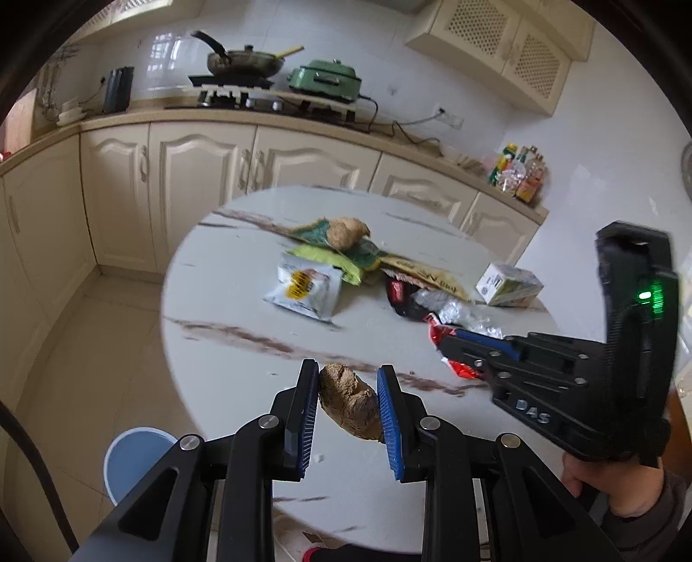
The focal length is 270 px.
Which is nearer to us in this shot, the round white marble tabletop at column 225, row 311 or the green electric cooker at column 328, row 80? the round white marble tabletop
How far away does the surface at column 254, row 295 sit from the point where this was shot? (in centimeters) 27.0 cm
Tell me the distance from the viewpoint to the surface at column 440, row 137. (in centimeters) 121.4 cm
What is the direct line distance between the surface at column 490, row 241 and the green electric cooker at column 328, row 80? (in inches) 36.9 in
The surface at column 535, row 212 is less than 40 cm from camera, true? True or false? false
